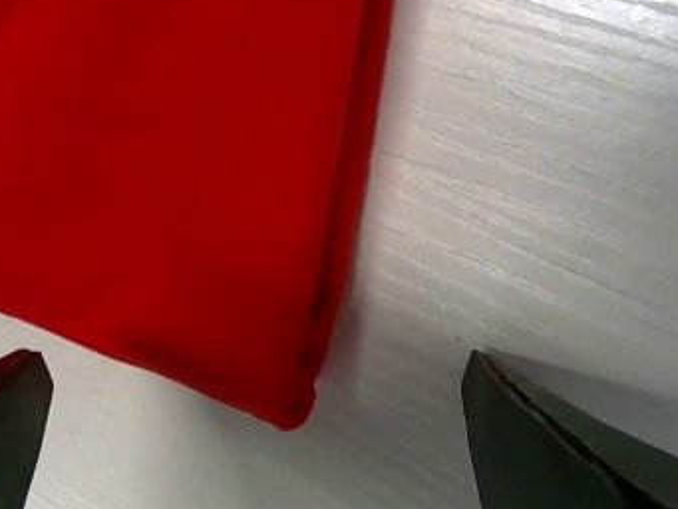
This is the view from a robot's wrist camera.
Q1. Can you tell how far point (6, 279) is from the camera? Report lengths in cm.
A1. It's roughly 18.8 cm from the lens.

Q2. Between point (6, 279) and point (56, 430), how far is it? Report lengths in cm.
A2. About 4.7 cm, straight-line.

Q3. How far is point (34, 454) from me, looking through this camera? Report lengths in cm.
A3. Somewhere near 14.0 cm.

